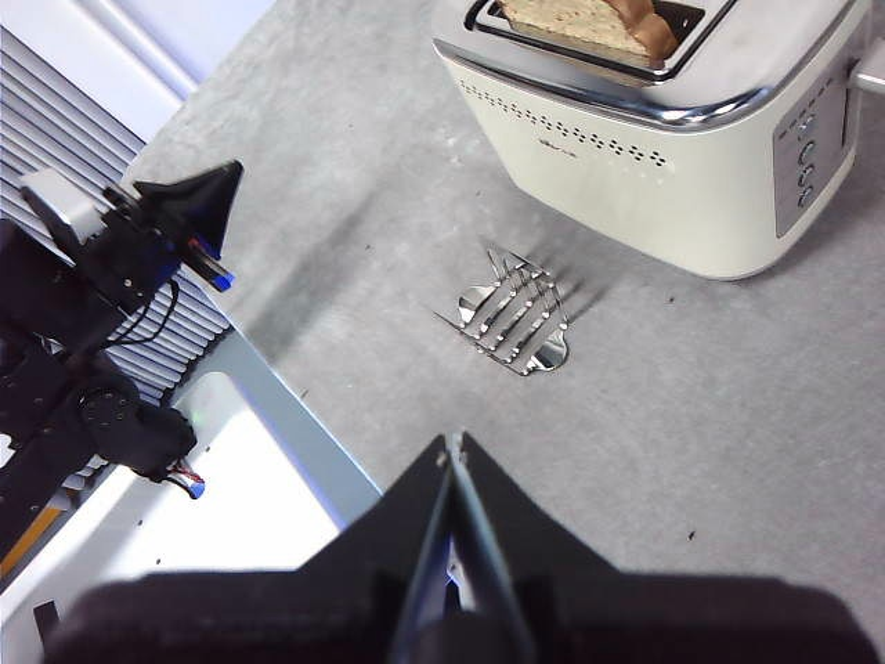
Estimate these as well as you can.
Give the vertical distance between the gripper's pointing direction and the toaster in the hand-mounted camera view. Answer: The up/down offset of the toaster from the tool axis, in the gripper frame, is 4.0 cm up.
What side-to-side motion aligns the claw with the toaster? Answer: The sideways correction needed to align the end effector with the toaster is 12.7 cm right.
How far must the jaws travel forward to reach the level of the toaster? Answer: For the fingertips to be even with the toaster, the arm must advance 22.4 cm.
